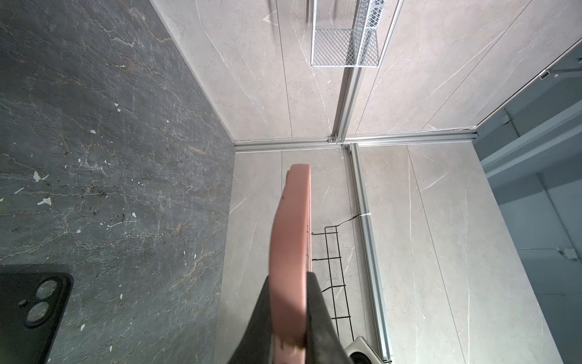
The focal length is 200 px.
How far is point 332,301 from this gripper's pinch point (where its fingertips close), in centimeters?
63.7

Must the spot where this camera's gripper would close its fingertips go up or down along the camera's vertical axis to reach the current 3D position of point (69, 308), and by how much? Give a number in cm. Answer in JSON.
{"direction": "down", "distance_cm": 8.6}

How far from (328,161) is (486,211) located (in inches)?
22.06

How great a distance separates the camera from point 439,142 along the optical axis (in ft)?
2.648

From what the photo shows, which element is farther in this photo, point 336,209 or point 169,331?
point 336,209

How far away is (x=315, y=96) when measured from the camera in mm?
630

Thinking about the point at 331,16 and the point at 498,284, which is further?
the point at 498,284

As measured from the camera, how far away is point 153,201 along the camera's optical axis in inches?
13.81

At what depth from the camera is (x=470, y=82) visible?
0.591 metres

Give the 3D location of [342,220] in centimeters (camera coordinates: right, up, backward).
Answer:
(18.8, -15.6, -72.7)

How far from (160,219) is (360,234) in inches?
23.38

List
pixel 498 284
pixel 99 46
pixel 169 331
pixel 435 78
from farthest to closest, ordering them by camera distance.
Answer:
pixel 498 284 > pixel 435 78 > pixel 169 331 > pixel 99 46

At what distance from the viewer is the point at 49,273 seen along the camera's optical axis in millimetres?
203

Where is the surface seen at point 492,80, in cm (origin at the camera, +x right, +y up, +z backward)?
(58.1, 25.1, -58.3)

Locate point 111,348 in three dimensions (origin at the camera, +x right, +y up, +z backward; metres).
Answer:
(-0.233, -0.214, -0.266)

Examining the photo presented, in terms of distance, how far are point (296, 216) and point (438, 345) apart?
784 mm

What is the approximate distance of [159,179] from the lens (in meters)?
0.365

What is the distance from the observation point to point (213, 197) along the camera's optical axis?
586 mm

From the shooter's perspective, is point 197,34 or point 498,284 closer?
point 197,34

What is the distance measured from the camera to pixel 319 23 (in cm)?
43.5

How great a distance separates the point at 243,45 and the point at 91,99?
327 millimetres

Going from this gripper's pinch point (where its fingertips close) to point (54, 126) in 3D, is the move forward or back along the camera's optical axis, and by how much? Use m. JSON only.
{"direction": "forward", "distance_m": 0.118}

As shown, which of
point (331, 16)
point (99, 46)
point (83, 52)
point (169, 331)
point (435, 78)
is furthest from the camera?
point (435, 78)

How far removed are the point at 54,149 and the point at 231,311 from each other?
0.618 metres

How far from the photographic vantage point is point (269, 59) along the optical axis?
51.2 cm

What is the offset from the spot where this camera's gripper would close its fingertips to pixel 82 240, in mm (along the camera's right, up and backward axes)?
(-242, -22, -142)

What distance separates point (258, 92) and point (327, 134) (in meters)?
0.325
